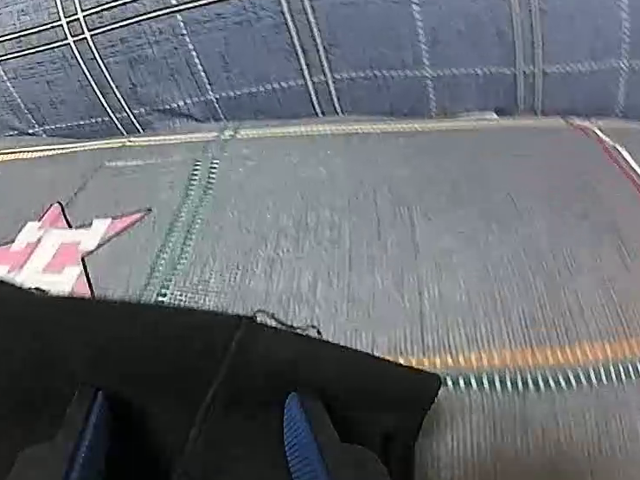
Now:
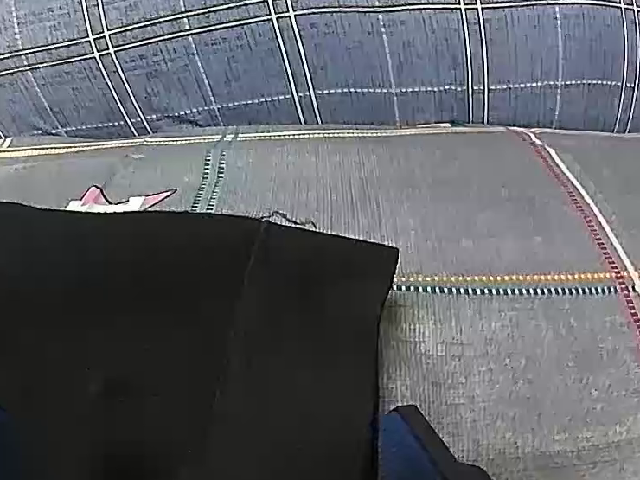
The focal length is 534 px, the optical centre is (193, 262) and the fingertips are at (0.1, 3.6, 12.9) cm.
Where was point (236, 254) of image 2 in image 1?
[207, 353]
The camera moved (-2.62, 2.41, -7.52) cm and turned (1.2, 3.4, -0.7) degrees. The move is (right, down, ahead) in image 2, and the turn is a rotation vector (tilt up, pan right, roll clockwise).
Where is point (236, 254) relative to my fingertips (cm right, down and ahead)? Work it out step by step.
Same point in image 1: (207, 353)
Lens distortion: small
Without the rotation = (207, 353) rotated by (-1.2, -3.4, 0.7) degrees = (174, 365)
Shift in y = 365 - 254 = 111 px
Pixels from centre = 365 - 262 = 103 px
Depth = (focal length × move down - pixels from centre × move ahead) / shift = (534 × 2.41 - 103 × (-7.52)) / 111 = (1286.94 - (-774.56)) / 111 = 2061.5 / 111 = 18.6 cm
Right of the camera = (x - centre x) × depth / focal length = (236 - 193) × 18.6 / 534 = 1.5 cm
Down from the camera = (y - centre y) × depth / focal length = (254 - 262) × 18.6 / 534 = -0.3 cm
Offset = (right, down, depth) - fingertips = (1.5, -0.3, 18.6) - (0.1, 3.6, 12.9) = (1.4, -3.9, 5.7) cm
Between the fingers? no
